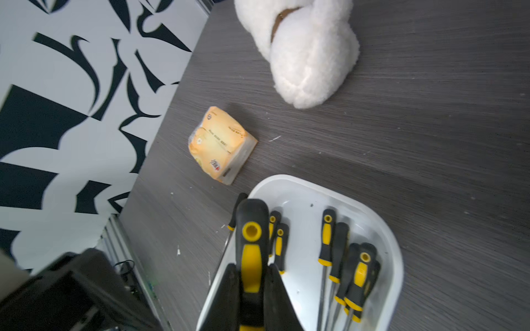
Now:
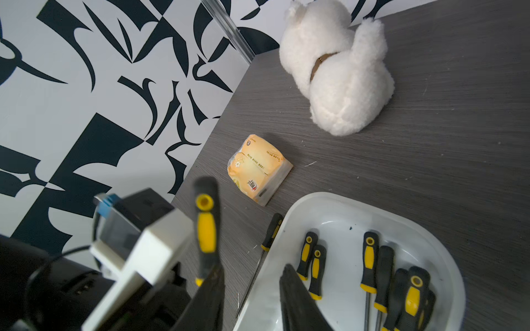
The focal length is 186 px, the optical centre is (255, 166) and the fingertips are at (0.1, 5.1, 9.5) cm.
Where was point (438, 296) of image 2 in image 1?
[382, 266]
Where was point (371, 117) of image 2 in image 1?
[334, 88]
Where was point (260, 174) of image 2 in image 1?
[223, 152]
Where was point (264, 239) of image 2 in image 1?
[231, 219]
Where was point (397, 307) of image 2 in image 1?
[347, 279]
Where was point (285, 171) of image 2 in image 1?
[249, 148]
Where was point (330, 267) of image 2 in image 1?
[292, 243]
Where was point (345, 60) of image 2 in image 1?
[306, 19]
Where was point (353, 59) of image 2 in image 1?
[314, 19]
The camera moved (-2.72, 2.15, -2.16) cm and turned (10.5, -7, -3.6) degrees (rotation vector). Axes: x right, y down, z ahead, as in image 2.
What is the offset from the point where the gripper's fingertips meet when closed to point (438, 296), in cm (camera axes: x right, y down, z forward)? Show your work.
In image 1: (382, 266)
Lens distortion: small
With the camera's turn undone = (382, 266) rotated by (-10.5, 7, 3.6) degrees = (431, 341)
Shift in y = 341 - 296 = 45 px
Pixels from centre = 341 - 166 = 175 px
Depth = (focal length * move down - pixels from centre * move ahead) / shift = (186 * 2.15 - 175 * (-2.16)) / 45 = (399.9 - (-378)) / 45 = 777.9 / 45 = 17.3 cm
Right of the camera ~ 17.2 cm
Down from the camera ~ 11.3 cm
Offset = (right, down, depth) - fingertips = (17.2, 11.3, 17.3) - (0.1, 5.1, 9.5) = (17.1, 6.2, 7.8) cm
Would closing now pinch that exact spot? no
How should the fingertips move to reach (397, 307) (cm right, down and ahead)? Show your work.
In image 1: (347, 279)
Lens distortion: small
With the camera's turn undone = (347, 279) rotated by (-10.5, 7, 3.6) degrees = (385, 352)
Shift in y = 352 - 307 = 45 px
Pixels from centre = 352 - 166 = 186 px
Depth = (focal length * move down - pixels from centre * move ahead) / shift = (186 * 2.15 - 186 * (-2.16)) / 45 = (399.9 - (-401.76)) / 45 = 801.66 / 45 = 17.8 cm
Right of the camera ~ 13.7 cm
Down from the camera ~ 12.6 cm
Offset = (right, down, depth) - fingertips = (13.7, 12.6, 17.8) - (0.1, 5.1, 9.5) = (13.6, 7.5, 8.3) cm
Would closing now pinch that exact spot? no
